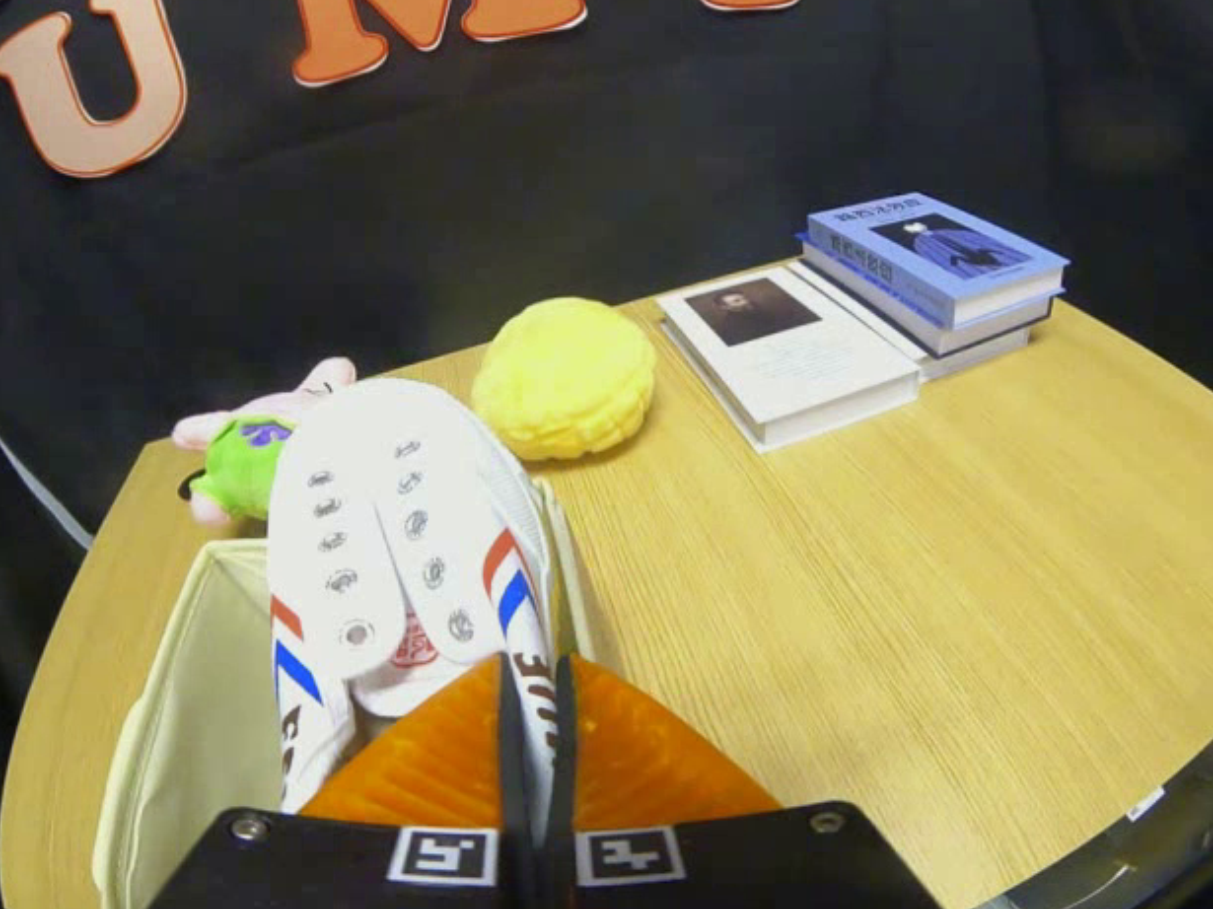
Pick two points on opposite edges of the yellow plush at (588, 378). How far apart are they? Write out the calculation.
Actual size ≈ 14.4 cm
Edge pixels: (476, 378), (651, 378)
Size in the image = 651 - 476 = 175 px
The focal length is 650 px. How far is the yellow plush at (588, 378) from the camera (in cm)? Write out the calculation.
Depth = focal length * actual size / size in the image = 650 * 14.4 / 175 = 53.5 cm
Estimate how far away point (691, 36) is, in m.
0.677
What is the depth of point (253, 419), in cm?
50.7
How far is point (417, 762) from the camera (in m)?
0.093
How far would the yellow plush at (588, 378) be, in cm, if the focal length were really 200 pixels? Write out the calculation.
Depth = focal length * actual size / size in the image = 200 * 14.4 / 175 = 16.5 cm
